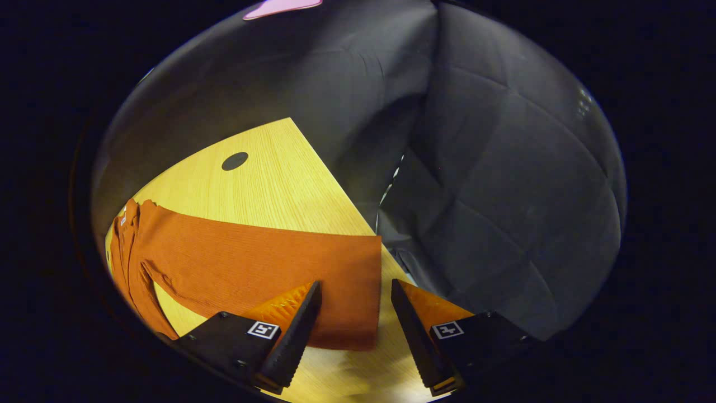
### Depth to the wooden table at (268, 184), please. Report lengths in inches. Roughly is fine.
I'd say 8in.

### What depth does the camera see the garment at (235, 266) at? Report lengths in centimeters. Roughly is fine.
Roughly 14cm from the viewpoint.

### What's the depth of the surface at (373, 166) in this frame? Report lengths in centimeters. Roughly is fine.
Approximately 60cm.

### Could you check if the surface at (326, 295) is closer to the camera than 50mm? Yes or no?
no

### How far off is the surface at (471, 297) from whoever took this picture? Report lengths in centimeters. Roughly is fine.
Around 45cm.

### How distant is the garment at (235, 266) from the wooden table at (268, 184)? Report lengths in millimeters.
Roughly 120mm in a straight line.

